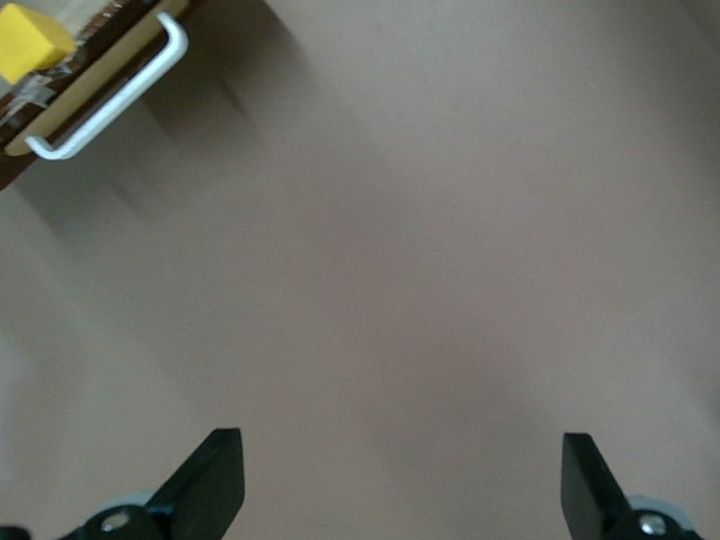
* **depth to the white handle:** 444 mm.
* **TCP correction for the white handle:** Left 212 mm / up 184 mm.
